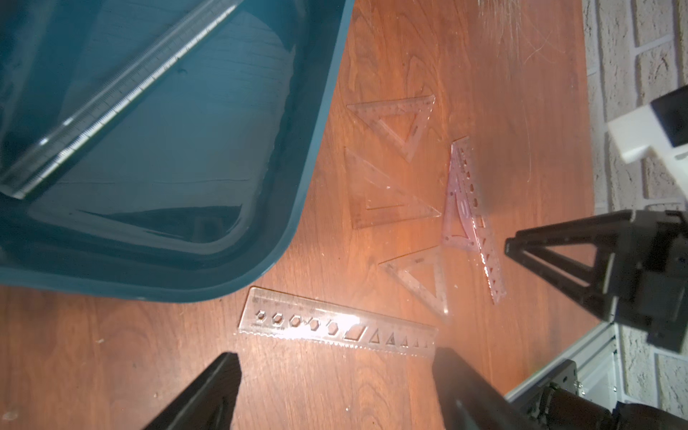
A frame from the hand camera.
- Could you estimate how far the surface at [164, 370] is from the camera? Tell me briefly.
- Approximately 15.8 centimetres.
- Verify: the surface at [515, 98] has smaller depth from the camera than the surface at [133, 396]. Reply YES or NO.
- NO
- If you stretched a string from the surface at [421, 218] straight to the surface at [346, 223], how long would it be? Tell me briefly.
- Around 9.2 centimetres.
